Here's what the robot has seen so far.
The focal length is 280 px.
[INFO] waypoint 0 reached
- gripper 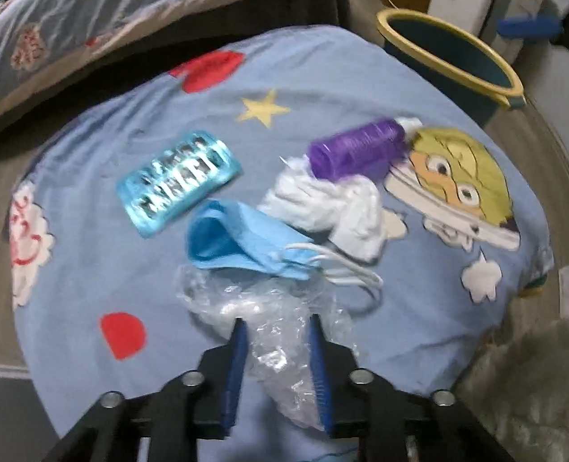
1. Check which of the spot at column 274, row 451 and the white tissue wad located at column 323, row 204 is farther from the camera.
The white tissue wad located at column 323, row 204.
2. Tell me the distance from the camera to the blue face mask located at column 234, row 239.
15.3 cm.
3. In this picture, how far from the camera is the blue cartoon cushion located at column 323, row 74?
27.7 cm.
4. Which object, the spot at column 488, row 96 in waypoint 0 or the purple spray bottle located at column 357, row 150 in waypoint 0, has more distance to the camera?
The spot at column 488, row 96 in waypoint 0.
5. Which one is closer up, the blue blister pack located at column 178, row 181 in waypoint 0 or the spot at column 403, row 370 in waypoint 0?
The spot at column 403, row 370 in waypoint 0.
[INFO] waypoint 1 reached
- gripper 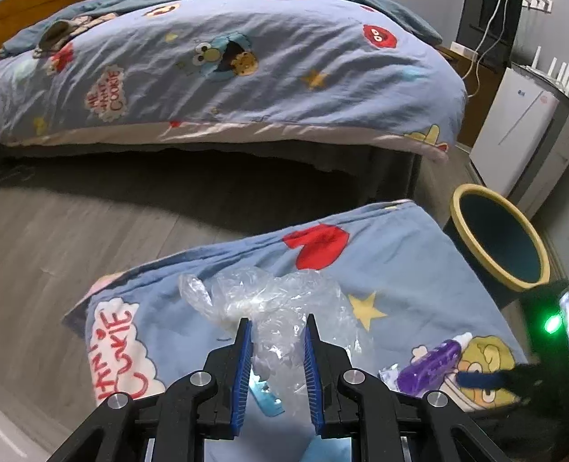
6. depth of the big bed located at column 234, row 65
49.9 cm.
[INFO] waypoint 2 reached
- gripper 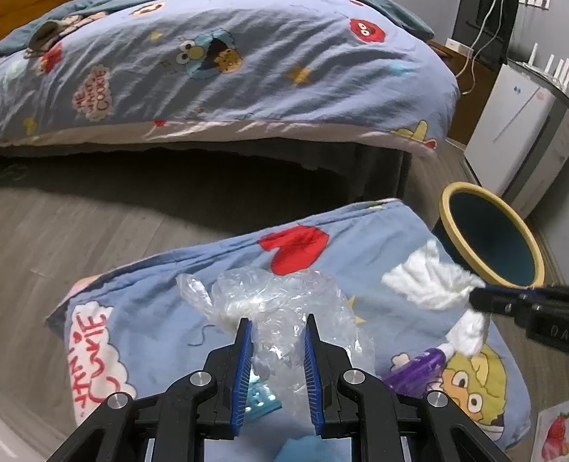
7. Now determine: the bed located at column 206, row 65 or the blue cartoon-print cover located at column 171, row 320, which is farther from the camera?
The bed.
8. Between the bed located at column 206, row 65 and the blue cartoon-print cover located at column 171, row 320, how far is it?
49.7 cm.
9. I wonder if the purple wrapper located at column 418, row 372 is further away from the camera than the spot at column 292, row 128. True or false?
False.
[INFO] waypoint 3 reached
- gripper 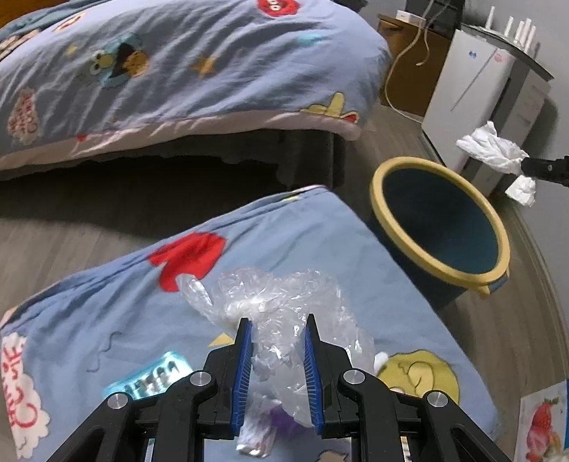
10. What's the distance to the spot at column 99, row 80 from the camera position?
41.2 cm.
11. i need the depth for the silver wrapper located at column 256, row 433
19.2 cm.
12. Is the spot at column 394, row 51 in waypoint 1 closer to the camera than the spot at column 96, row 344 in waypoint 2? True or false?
False.
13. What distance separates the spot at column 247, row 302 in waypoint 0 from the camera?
14.0 cm.
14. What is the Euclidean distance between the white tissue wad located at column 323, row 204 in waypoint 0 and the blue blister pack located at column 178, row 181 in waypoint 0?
11.6 cm.
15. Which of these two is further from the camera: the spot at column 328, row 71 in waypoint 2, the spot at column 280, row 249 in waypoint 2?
The spot at column 328, row 71 in waypoint 2.
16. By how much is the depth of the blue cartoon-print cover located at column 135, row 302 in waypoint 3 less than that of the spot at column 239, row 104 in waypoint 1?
27.5 cm.
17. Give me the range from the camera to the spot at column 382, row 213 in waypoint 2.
40.5 cm.
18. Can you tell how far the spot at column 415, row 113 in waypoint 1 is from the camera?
40.3 cm.
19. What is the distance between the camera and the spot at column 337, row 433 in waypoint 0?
6.0 cm.
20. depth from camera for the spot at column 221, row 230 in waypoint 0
15.4 cm.
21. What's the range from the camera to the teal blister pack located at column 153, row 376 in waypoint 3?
21.1 cm.
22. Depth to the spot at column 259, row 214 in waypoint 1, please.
72.3 cm.
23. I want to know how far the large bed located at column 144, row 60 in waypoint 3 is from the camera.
40.3 cm.
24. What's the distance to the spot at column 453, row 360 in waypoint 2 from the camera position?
26.2 cm.
